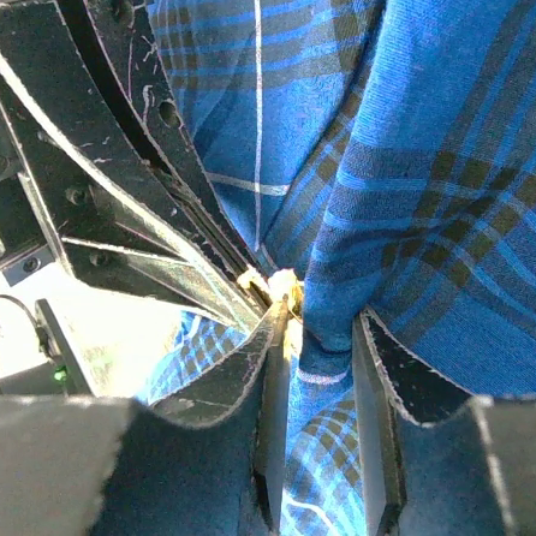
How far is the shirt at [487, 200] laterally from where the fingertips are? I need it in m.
right 0.042 m
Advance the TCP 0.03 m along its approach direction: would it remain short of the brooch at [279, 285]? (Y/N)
N
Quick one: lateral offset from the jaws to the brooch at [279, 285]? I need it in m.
left 0.015 m
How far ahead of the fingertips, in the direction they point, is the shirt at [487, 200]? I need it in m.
around 0.006 m
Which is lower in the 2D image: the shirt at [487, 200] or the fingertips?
the fingertips
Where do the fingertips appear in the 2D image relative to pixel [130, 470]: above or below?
above
